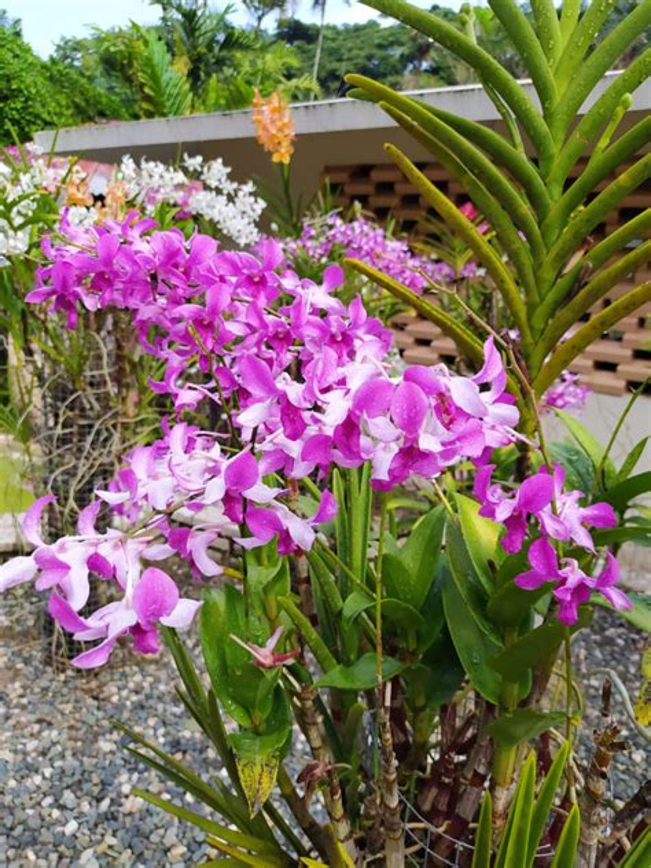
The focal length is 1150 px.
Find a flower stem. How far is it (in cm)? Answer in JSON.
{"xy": [569, 713], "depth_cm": 105.0}
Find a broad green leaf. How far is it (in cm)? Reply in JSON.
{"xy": [471, 643], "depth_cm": 110.7}
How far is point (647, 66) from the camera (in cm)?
109.0
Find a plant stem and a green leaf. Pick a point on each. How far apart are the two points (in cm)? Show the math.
Plant stem: at (504, 751), depth ~ 110.2 cm
Green leaf: at (210, 826), depth ~ 120.1 cm
Offset across the image ~ 31.1 cm
Depth offset = 120.1 - 110.2 = 9.9 cm
Distance = sqrt(offset across the image**2 + depth offset**2) = sqrt(31.1**2 + 9.9**2) = 32.6 cm
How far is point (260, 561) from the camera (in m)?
1.191
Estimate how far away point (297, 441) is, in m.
0.892
